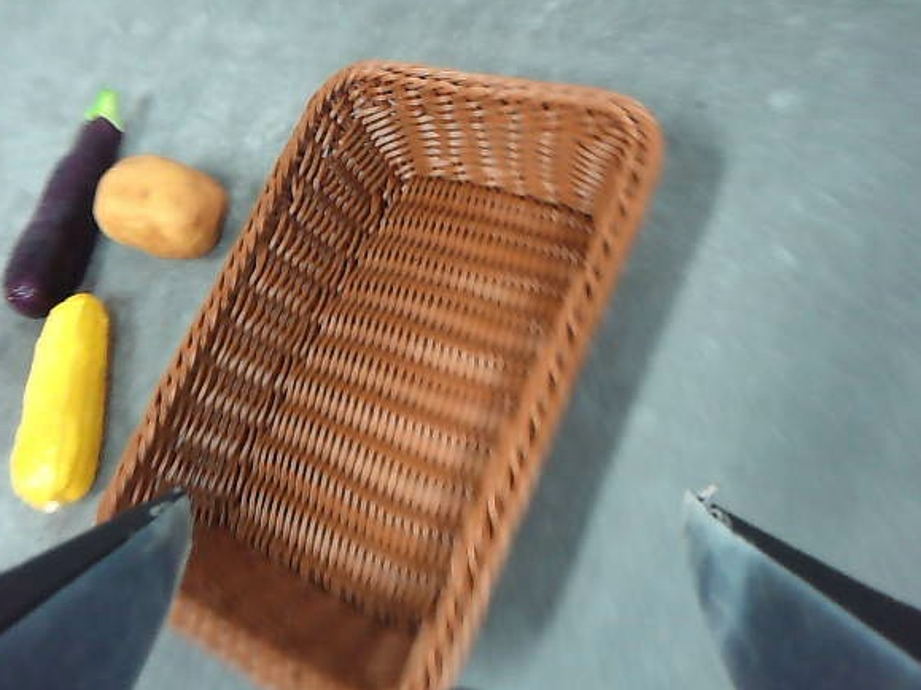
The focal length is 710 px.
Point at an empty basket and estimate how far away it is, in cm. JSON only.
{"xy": [411, 358], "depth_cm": 37.4}
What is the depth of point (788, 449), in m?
0.312
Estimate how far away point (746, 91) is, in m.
0.376
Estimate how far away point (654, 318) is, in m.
0.350
